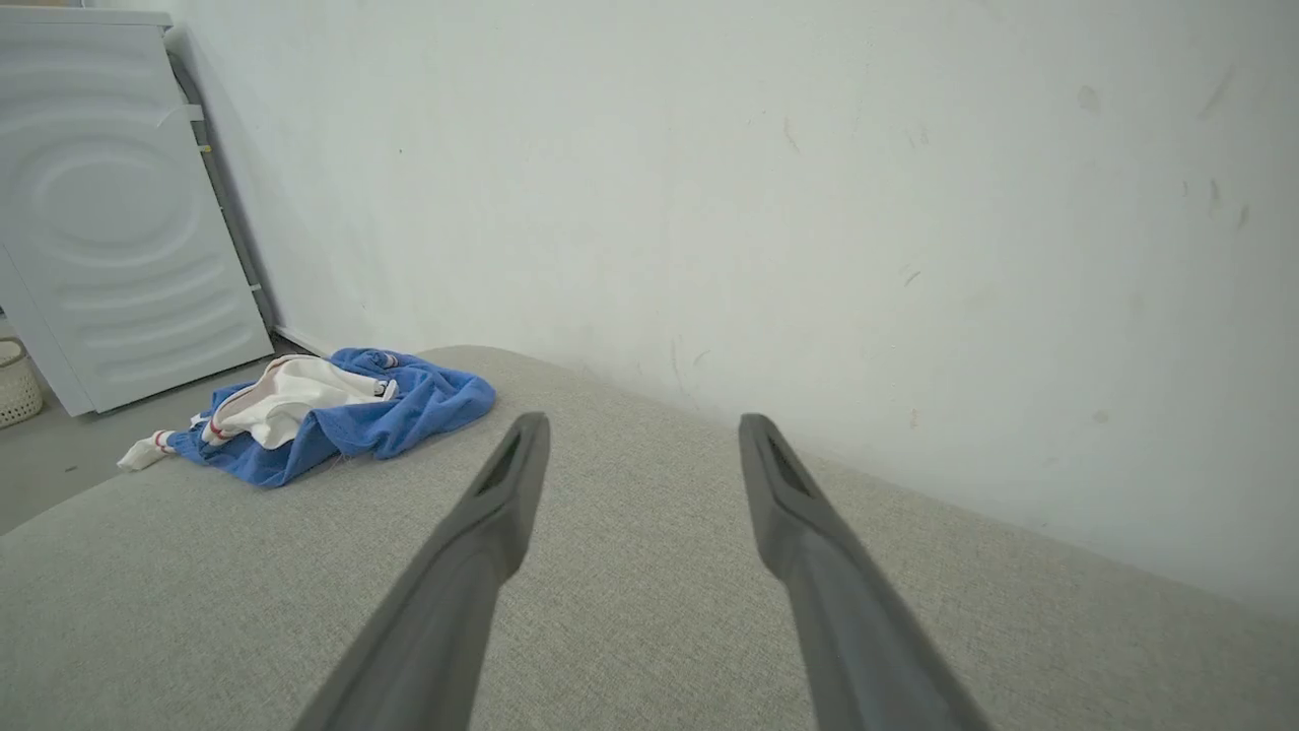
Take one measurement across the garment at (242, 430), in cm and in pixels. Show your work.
Real size ≈ 30.4 cm
Edges: (118, 463), (466, 373)
Apparent size = √((466 - 118)² + (463 - 373)²) = 359 px
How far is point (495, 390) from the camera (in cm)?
49.3
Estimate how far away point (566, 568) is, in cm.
28.0
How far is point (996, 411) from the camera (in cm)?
39.9
